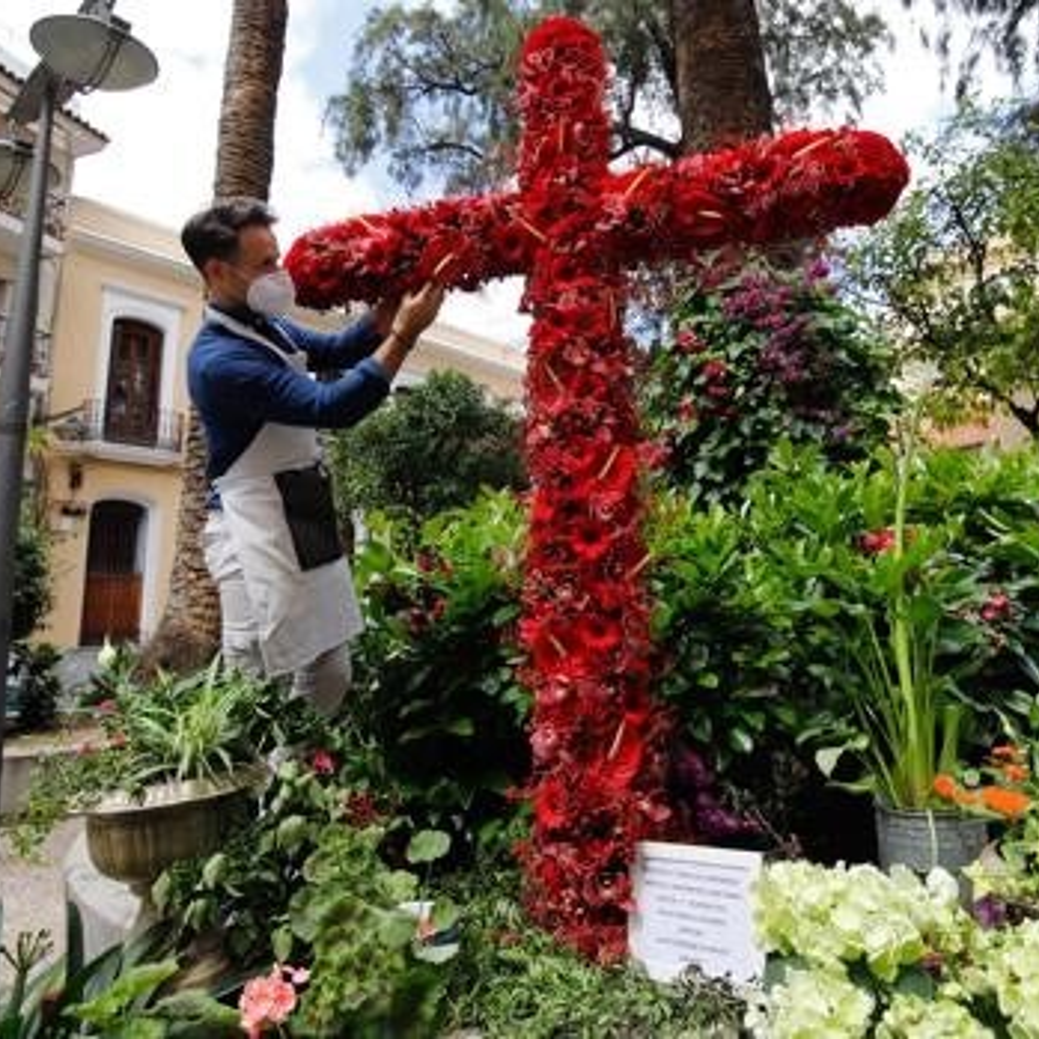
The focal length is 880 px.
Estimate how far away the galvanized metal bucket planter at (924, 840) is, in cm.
186.1
